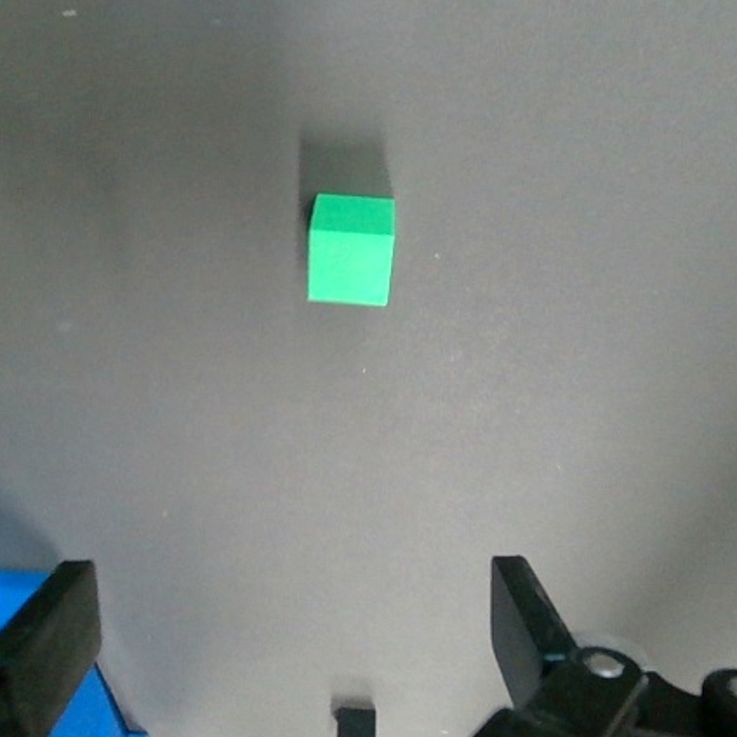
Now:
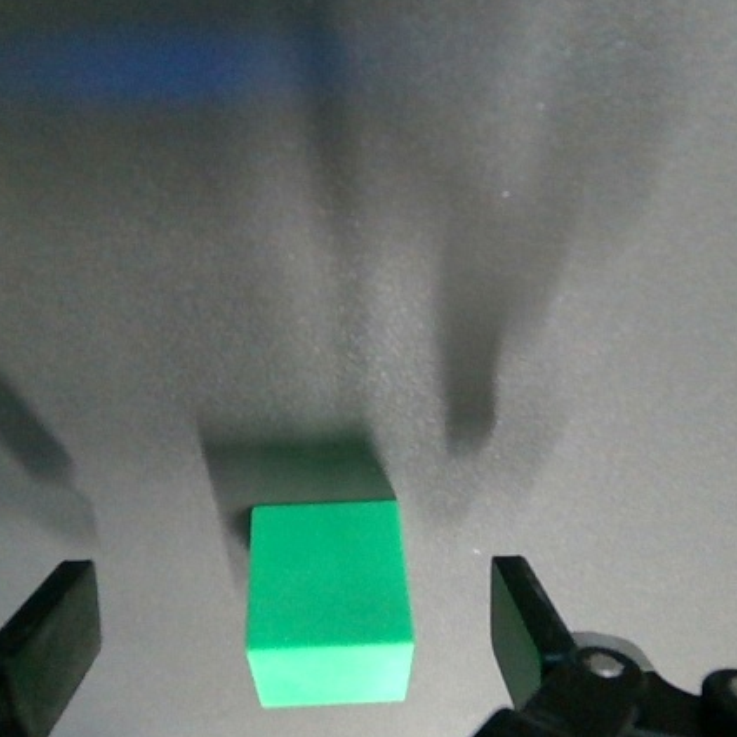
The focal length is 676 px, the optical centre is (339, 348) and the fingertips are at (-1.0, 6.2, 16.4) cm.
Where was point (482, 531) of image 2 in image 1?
[444, 229]
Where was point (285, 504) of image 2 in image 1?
[335, 194]
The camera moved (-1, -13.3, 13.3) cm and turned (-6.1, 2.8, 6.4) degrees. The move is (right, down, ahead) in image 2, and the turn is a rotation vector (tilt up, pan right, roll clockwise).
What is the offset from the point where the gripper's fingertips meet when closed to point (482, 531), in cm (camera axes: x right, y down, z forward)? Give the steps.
Same point in image 1: (444, 229)
Lens distortion: small
Corrected for the turn = (444, 229) rotated by (6.1, -2.8, -6.4) degrees = (394, 145)
Parallax in y = 145 - 531 = -386 px
Pixels from centre = 145 - 348 = -203 px
Depth = (focal length × move down - pixels from centre × move ahead) / parallax = (676 × (-13.3) - (-203) × 13.3) / (-386) = (-8990.8 - (-2699.9)) / (-386) = -6290.9 / (-386) = 16.3 cm
Right of the camera = (x - centre x) × depth / focal length = (482 - 339) × 16.3 / 676 = 3.4 cm
Down from the camera = (y - centre y) × depth / focal length = (531 - 348) × 16.3 / 676 = 4.4 cm
From the fingertips = (right, down, depth) - fingertips = (3.4, 4.4, 16.3) - (-1.0, 6.2, 16.4) = (4.4, -1.8, -0.1) cm
If I closed now, would that point be between the fingertips? maybe
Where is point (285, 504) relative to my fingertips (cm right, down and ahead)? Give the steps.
Same point in image 1: (335, 194)
Lens distortion: small
Corrected for the turn = (335, 194) rotated by (6.1, -2.8, -6.4) degrees = (280, 119)
Parallax in y = 119 - 504 = -385 px
Pixels from centre = 119 - 348 = -229 px
Depth = (focal length × move down - pixels from centre × move ahead) / parallax = (676 × (-13.3) - (-229) × 13.3) / (-385) = (-8990.8 - (-3045.7)) / (-385) = -5945.1 / (-385) = 15.4 cm
Right of the camera = (x - centre x) × depth / focal length = (285 - 339) × 15.4 / 676 = -1.2 cm
Down from the camera = (y - centre y) × depth / focal length = (504 - 348) × 15.4 / 676 = 3.6 cm
From the fingertips = (right, down, depth) - fingertips = (-1.2, 3.6, 15.4) - (-1.0, 6.2, 16.4) = (-0.2, -2.6, -1.0) cm
If I closed now, would that point be between the fingertips? no
